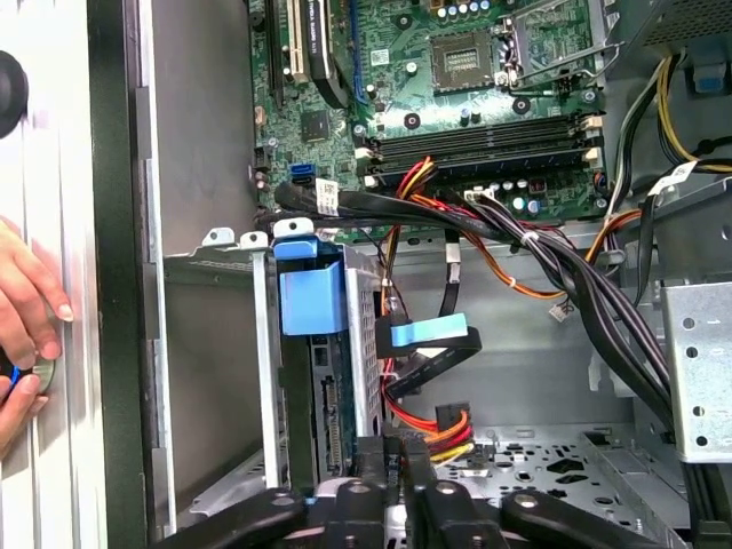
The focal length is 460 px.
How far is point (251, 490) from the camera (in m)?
0.22
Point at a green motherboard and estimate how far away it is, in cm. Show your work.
Position in the image: (430, 85)
Edge pixels: (255, 110), (601, 110)
Apparent size = 601 - 255 = 346 px
Actual size ~ 24.2 cm
Depth = focal length * actual size / apparent size = 460 * 24.2 / 346 = 32.2 cm
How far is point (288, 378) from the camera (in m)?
0.19
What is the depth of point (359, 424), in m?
0.19
